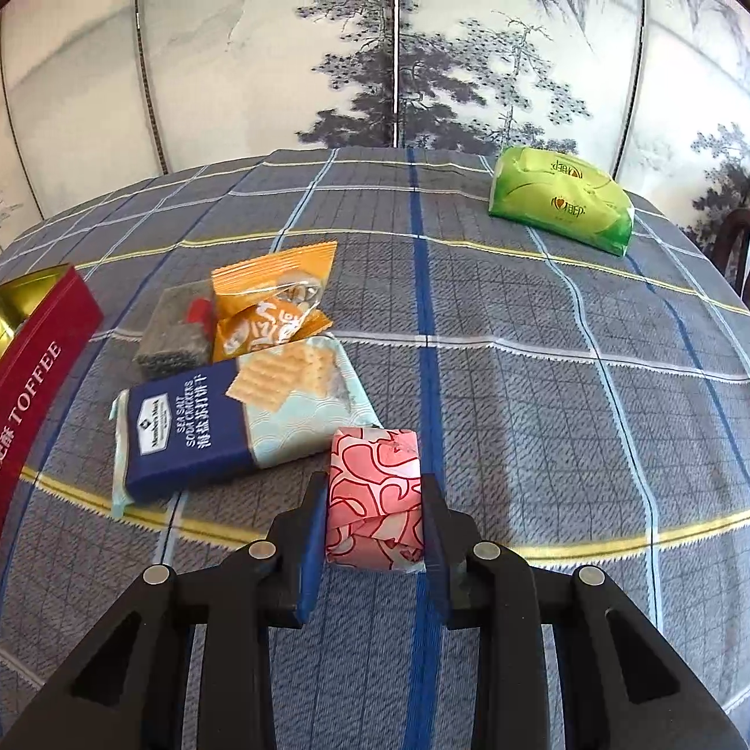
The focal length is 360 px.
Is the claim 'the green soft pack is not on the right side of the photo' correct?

no

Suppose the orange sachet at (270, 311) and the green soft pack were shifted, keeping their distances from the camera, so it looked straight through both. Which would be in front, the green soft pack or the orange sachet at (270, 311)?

the orange sachet

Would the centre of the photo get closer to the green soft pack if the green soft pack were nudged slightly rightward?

no

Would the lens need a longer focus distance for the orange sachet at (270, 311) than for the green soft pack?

no

